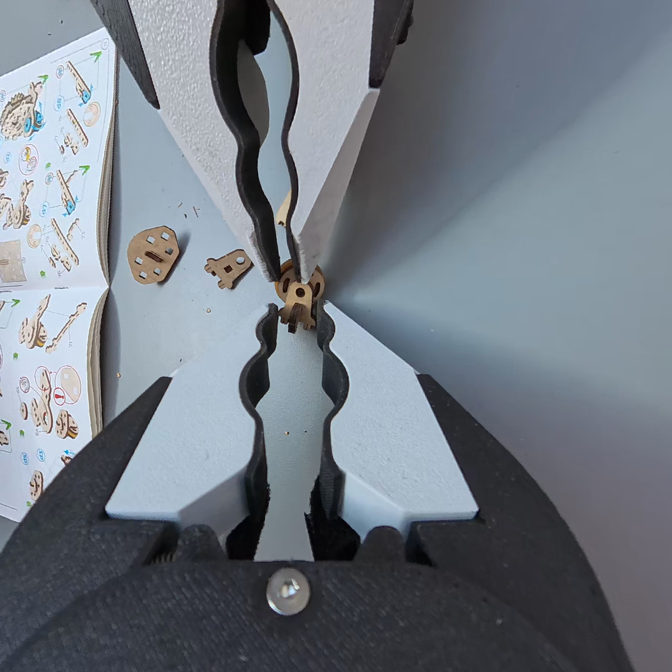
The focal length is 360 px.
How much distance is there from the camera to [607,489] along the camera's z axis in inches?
4.93

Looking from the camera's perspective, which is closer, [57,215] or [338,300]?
[338,300]

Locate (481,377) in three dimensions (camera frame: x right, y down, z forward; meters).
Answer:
(0.052, 0.015, 0.138)

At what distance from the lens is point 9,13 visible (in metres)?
0.24

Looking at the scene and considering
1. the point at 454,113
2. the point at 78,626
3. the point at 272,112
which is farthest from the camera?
the point at 272,112

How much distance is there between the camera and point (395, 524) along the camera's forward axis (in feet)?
0.21

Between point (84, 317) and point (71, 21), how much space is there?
19.1 centimetres

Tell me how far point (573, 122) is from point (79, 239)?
0.24 m

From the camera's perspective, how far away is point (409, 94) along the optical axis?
0.15 metres

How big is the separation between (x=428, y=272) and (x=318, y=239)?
0.05 metres

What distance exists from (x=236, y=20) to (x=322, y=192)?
0.05 metres

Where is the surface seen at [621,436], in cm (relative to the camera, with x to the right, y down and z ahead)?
(8.9, 3.2, 12.5)

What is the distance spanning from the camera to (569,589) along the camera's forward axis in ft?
0.19

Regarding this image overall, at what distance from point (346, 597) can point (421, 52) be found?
7.04 inches

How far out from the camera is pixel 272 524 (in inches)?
6.36

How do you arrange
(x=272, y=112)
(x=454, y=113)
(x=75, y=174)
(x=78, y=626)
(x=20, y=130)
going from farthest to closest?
(x=20, y=130) → (x=75, y=174) → (x=272, y=112) → (x=454, y=113) → (x=78, y=626)

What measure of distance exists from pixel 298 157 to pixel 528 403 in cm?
11.1

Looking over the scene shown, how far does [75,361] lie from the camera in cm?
18.9

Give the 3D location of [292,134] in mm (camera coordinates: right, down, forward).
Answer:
(-13, -57, 101)

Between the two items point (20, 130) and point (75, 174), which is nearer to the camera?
point (75, 174)

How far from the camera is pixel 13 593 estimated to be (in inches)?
1.92

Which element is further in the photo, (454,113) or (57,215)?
(57,215)

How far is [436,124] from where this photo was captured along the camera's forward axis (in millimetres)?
145
